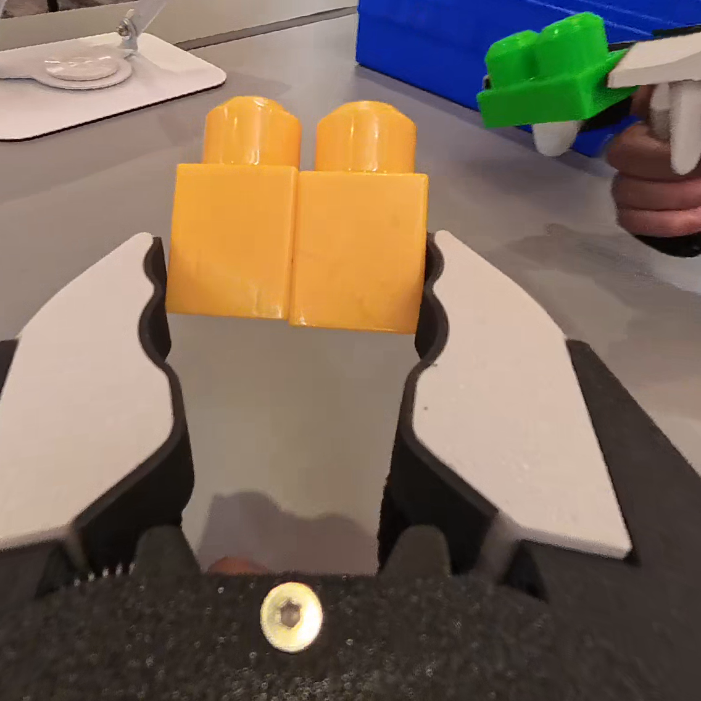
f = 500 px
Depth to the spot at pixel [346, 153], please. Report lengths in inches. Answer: 4.5 inches
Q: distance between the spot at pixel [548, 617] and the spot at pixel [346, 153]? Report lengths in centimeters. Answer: 9.6 centimeters
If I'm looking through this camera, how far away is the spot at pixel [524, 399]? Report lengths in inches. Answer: 3.3 inches
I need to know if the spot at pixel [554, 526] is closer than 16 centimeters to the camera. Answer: Yes
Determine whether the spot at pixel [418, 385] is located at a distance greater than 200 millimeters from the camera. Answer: No
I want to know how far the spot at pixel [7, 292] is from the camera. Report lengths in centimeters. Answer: 23.3 centimeters
